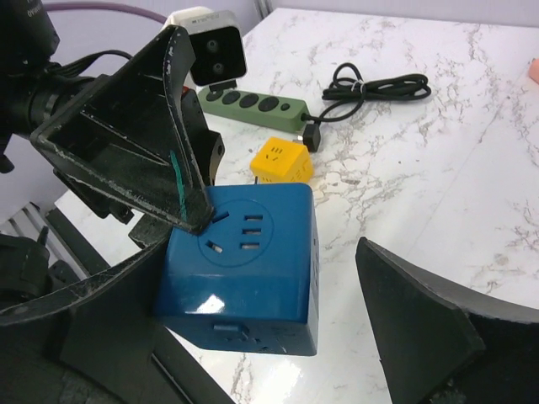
the blue plastic cube-shaped plug at column 238, row 290 distance (gripper tips) = 0.036 m
